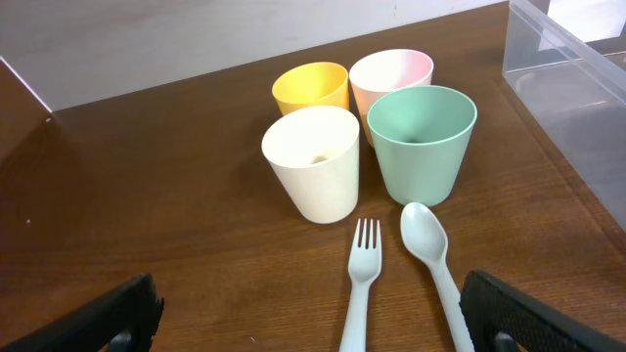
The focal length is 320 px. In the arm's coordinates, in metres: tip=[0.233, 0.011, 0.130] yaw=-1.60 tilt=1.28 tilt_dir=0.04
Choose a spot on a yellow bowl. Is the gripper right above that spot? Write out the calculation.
Yellow bowl: at (311, 86)
Going straight down, the gripper lands: below the picture
Gap right in the picture ≈ -0.019 m
Gap up in the picture ≈ 0.275 m
Picture right, in the arm's axes = (cos(yaw), sin(yaw)) = (cos(-1.60), sin(-1.60)) = (-0.029, -1.000)
Picture up, in the arm's axes = (-sin(yaw), cos(yaw)) = (1.000, -0.029)
Move = gap right · picture right + gap up · picture up = -0.019 · (-0.029, -1.000) + 0.275 · (1.000, -0.029) = (0.276, 0.011) m
Target = tip + move = (0.233, 0.011) + (0.276, 0.011) = (0.509, 0.022) m
Length of the move = √(0.276² + 0.011²) = 0.276 m
Lined up (within 0.02 m)? 0.276 ≥ 0.02, so no
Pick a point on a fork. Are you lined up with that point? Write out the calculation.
Fork: at (366, 253)
Going straight down, the gripper lands: below the picture
Gap right in the picture ≈ 0.014 m
Gap up in the picture ≈ 0.096 m
Picture right, in the arm's axes = (cos(yaw), sin(yaw)) = (cos(-1.60), sin(-1.60)) = (-0.029, -1.000)
Picture up, in the arm's axes = (-sin(yaw), cos(yaw)) = (1.000, -0.029)
Move = gap right · picture right + gap up · picture up = 0.014 · (-0.029, -1.000) + 0.096 · (1.000, -0.029) = (0.096, -0.017) m
Target = tip + move = (0.233, 0.011) + (0.096, -0.017) = (0.329, -0.006) m
Length of the move = √(0.096² + (-0.017)²) = 0.097 m
Lined up (within 0.02 m)? 0.097 ≥ 0.02, so no
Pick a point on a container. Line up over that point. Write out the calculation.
Container: at (563, 73)
Going straight down, the gripper lands: below the picture
Gap right in the picture ≈ 0.195 m
Gap up in the picture ≈ 0.200 m
Picture right, in the arm's axes = (cos(yaw), sin(yaw)) = (cos(-1.60), sin(-1.60)) = (-0.029, -1.000)
Picture up, in the arm's axes = (-sin(yaw), cos(yaw)) = (1.000, -0.029)
Move = gap right · picture right + gap up · picture up = 0.195 · (-0.029, -1.000) + 0.200 · (1.000, -0.029) = (0.194, -0.201) m
Target = tip + move = (0.233, 0.011) + (0.194, -0.201) = (0.427, -0.190) m
Length of the move = √(0.194² + (-0.201)²) = 0.279 m
Lined up to begin with (within 0.02 m)? 0.279 ≥ 0.02, so no
